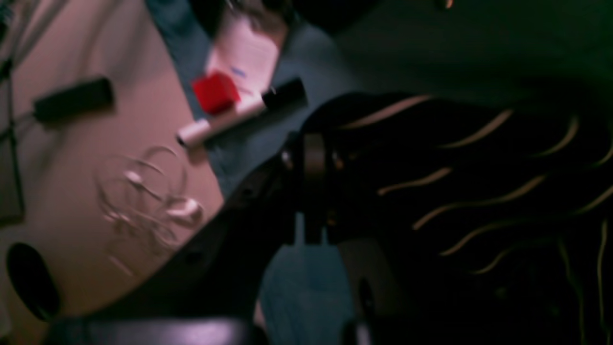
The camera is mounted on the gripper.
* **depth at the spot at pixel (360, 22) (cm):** 24.4
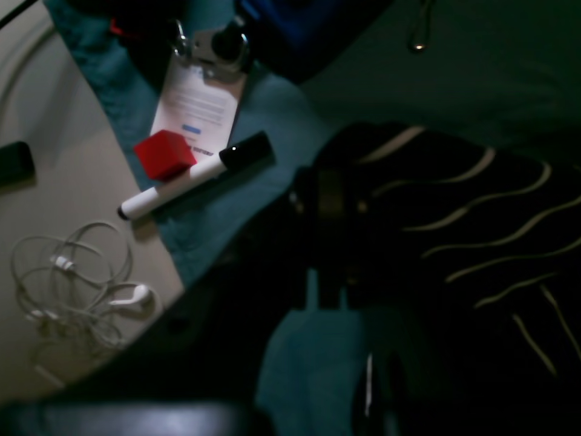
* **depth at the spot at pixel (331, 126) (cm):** 27.1
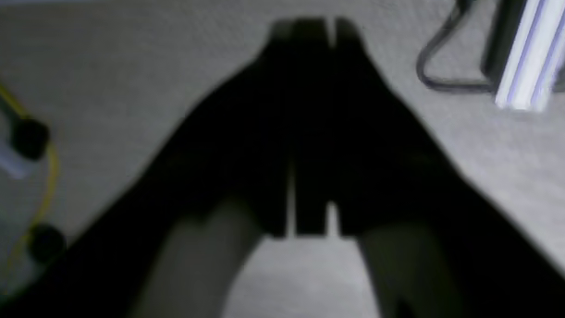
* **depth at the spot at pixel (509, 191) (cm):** 92.6
